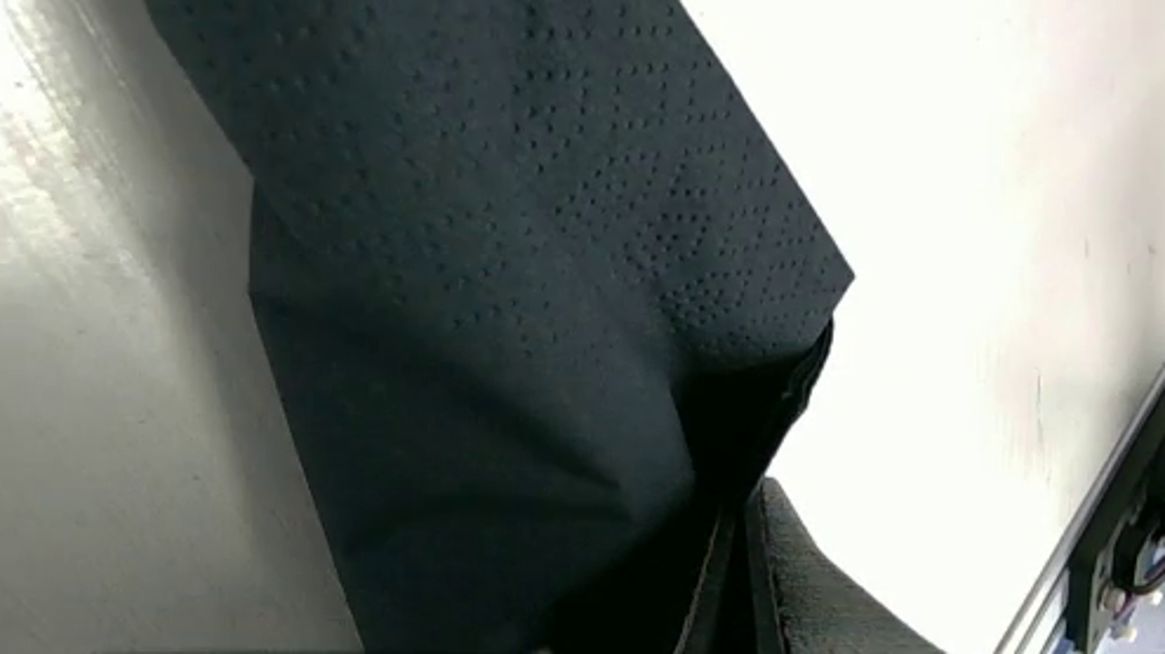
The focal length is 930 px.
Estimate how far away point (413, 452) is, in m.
0.100
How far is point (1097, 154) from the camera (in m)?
0.275
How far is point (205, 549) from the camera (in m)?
0.089
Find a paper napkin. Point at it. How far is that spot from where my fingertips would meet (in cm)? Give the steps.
Where the fingertips would meet: pixel (711, 496), depth ≈ 14.9 cm
Paper napkin: pixel (507, 236), depth ≈ 9.5 cm
Forward = object depth - fingertip depth = 9.5 - 14.9 = -5.4 cm
Right of the fingertips ≈ -2.0 cm
Down from the fingertips ≈ -3.3 cm
Straight-line distance = sqrt(forward^2 + right^2 + down^2) = sqrt((-5.4)^2 + (-2.0)^2 + (-3.3)^2) = 6.6 cm
